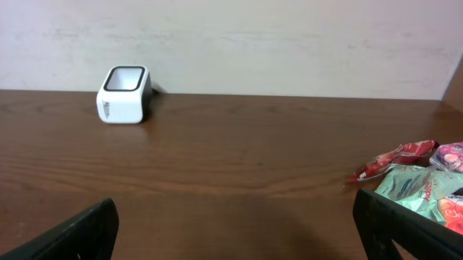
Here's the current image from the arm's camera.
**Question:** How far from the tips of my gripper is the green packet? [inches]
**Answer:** 12 inches.

